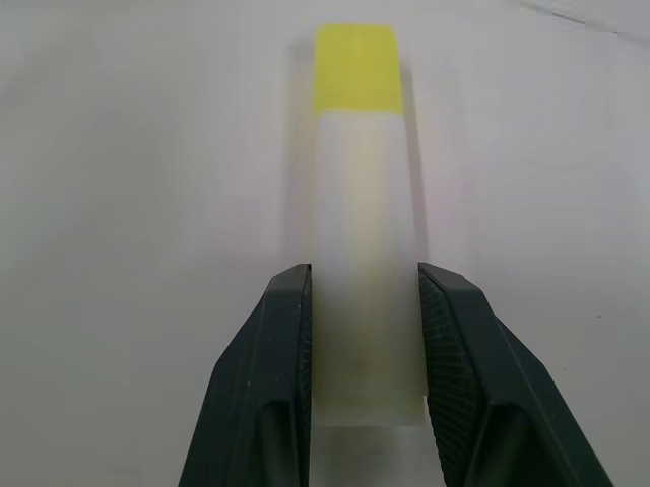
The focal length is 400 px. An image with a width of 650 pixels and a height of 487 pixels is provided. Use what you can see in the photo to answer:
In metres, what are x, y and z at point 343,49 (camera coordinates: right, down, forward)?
(0.006, -0.052, 0.106)

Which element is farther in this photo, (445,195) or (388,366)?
(445,195)

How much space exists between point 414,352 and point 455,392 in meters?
0.015

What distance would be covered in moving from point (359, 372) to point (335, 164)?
47 millimetres

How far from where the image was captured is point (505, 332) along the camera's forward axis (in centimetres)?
6.6

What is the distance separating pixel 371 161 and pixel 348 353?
45 mm

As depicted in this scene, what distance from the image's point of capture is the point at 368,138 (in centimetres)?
9.7

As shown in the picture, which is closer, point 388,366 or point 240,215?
point 388,366

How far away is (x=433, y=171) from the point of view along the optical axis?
0.385 ft

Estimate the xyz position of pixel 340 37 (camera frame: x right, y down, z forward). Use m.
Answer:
(0.006, -0.056, 0.108)

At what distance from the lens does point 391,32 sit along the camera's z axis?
108 millimetres

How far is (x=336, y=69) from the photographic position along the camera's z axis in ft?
0.341

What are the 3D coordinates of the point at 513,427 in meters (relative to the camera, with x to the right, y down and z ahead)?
(0.029, 0.027, 0.059)

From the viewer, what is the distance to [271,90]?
124mm

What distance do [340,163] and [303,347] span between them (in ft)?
0.153

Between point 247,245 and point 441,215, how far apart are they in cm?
5.5

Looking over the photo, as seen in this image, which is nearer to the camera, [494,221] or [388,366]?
[388,366]

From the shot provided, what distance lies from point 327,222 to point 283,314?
2.8 cm

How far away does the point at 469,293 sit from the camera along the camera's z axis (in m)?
0.072

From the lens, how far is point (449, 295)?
0.237 ft

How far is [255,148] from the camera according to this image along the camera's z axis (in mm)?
117
